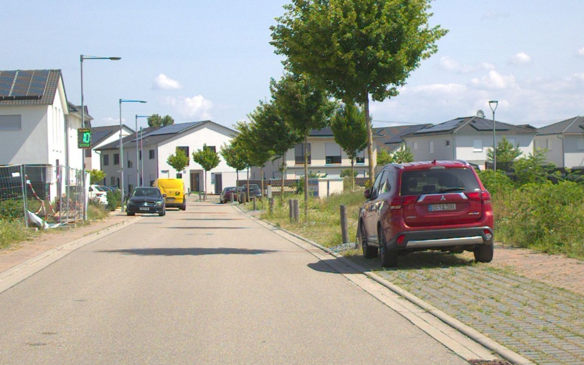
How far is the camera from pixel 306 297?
64.0ft

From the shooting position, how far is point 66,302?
739 inches

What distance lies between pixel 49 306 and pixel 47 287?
313 centimetres

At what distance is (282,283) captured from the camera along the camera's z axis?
22142mm

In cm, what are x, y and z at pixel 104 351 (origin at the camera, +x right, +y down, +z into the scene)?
(-164, 147, 1360)

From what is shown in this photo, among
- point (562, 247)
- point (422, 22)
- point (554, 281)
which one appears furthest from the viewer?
point (422, 22)

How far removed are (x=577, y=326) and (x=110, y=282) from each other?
8.93 meters

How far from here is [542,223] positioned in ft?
102

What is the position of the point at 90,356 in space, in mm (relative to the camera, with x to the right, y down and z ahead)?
(-1710, 1464, 13165)

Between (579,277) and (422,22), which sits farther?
(422,22)

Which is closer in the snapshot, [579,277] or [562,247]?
[579,277]

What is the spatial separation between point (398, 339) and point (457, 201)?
31.9ft

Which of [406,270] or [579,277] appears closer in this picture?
[579,277]

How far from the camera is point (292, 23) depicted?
1228 inches

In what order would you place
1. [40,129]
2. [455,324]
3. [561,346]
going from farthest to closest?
[40,129], [455,324], [561,346]

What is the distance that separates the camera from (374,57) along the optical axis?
3060cm

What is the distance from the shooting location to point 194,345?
1413 cm

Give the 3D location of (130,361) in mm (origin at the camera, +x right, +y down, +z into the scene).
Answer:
(-1341, 1476, 12900)

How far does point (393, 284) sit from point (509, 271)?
202 cm

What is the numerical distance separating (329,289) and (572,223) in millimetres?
9337

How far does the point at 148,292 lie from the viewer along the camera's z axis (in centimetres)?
2052

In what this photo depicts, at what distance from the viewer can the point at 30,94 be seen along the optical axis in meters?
78.0

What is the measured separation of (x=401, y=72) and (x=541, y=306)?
45.0ft
